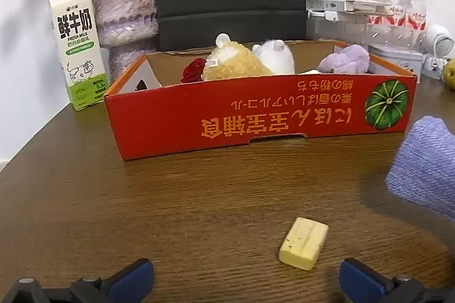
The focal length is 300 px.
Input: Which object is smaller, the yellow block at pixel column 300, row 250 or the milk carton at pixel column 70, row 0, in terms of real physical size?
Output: the yellow block
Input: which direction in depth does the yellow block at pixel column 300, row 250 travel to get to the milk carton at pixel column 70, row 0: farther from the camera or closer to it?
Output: farther
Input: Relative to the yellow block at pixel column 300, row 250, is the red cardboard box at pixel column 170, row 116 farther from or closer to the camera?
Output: farther
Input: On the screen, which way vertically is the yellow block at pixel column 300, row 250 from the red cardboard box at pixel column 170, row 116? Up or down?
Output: down
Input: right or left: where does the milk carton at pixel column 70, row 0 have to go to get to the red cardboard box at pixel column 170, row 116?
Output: right
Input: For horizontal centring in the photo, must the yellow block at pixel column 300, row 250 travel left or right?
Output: left
